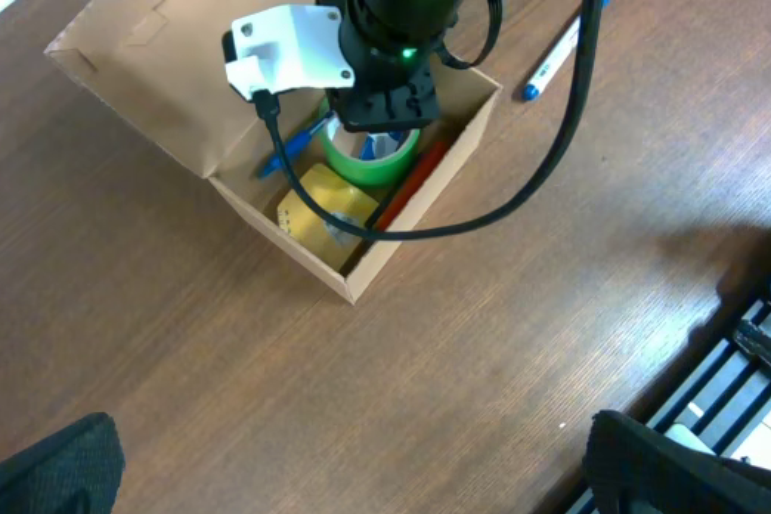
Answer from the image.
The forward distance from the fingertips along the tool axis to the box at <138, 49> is 34.3 centimeters.
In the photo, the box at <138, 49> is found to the left of the gripper.
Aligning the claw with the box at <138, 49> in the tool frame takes 17.6 centimeters left and 6.1 centimeters up.
